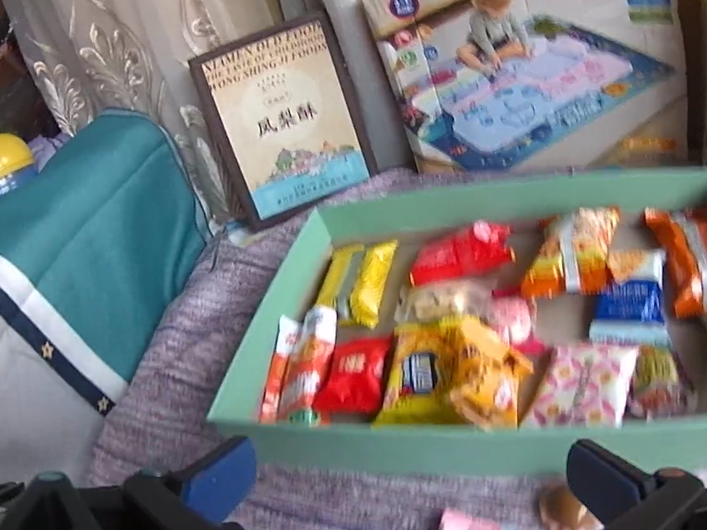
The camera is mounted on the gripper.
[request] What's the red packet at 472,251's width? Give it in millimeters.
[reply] around 37 millimeters
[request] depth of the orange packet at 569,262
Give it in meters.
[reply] around 0.320 meters
